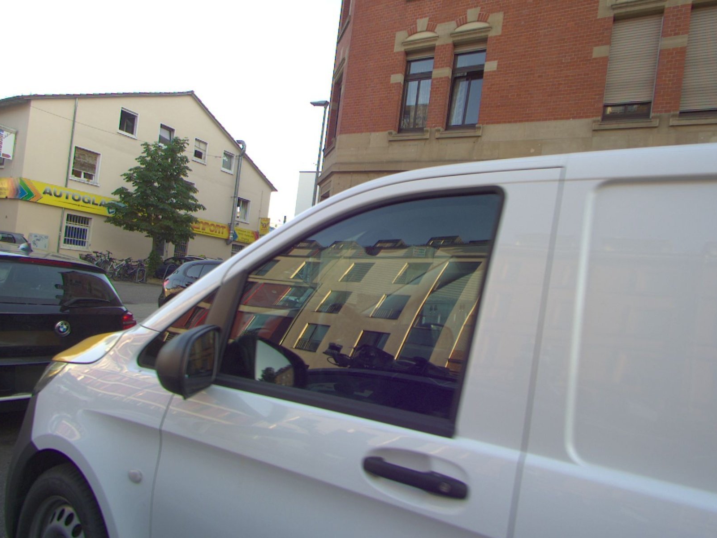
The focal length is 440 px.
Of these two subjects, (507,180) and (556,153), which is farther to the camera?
(507,180)

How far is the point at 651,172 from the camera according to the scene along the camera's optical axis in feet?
3.58

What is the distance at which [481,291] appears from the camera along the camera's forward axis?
1.18 m

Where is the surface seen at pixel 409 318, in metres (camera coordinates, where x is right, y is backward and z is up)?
(0.33, -2.81, -0.30)

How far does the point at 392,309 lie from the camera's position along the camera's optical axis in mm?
2771

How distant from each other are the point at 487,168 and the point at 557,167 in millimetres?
181

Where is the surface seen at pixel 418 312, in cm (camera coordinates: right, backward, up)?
(36, -264, -25)

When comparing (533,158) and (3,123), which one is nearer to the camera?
(533,158)

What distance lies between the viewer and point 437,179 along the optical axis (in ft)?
4.44

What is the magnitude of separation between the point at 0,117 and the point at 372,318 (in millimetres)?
29098

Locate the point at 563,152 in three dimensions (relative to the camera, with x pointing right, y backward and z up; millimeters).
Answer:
(477, -1041, 259)

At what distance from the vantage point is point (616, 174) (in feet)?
3.72

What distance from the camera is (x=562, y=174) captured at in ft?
3.93

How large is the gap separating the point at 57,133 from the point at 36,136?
1057 mm

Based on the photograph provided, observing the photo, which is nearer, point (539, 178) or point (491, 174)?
point (539, 178)

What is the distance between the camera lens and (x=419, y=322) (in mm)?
2737

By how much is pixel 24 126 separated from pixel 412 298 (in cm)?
2631

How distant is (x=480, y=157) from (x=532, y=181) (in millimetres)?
217

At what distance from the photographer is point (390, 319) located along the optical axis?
2.73 meters

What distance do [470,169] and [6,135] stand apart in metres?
27.7

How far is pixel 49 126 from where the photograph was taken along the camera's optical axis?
2236 cm

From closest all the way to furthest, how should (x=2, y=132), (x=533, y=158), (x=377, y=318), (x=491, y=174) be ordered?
(x=533, y=158)
(x=491, y=174)
(x=377, y=318)
(x=2, y=132)

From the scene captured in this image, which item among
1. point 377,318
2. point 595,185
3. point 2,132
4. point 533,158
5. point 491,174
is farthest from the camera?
point 2,132
